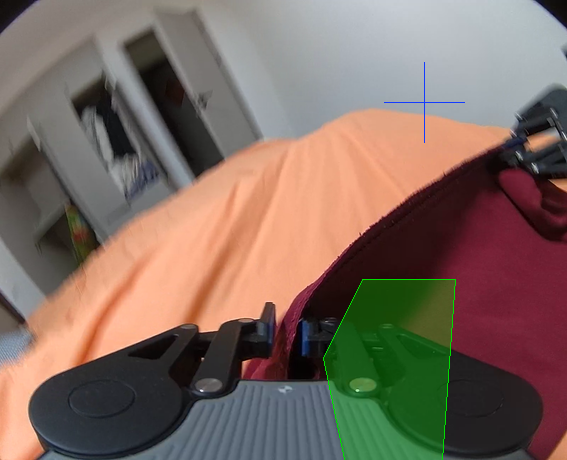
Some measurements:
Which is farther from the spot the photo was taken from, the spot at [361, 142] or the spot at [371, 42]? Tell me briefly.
I'd go with the spot at [371, 42].
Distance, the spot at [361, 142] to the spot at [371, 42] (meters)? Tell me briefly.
About 1.498 m, straight-line.
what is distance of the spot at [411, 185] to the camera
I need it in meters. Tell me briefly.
Around 0.346 m.
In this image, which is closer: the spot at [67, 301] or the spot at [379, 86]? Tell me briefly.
Going with the spot at [67, 301].
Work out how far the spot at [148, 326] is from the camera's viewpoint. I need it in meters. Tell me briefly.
0.316 m.
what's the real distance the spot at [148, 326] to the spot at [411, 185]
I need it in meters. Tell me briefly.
Around 0.421 m.
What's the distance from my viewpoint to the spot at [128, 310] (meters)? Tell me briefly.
Its depth is about 0.386 m.
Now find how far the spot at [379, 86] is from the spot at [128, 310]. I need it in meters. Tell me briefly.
Around 2.015 m, point to point.
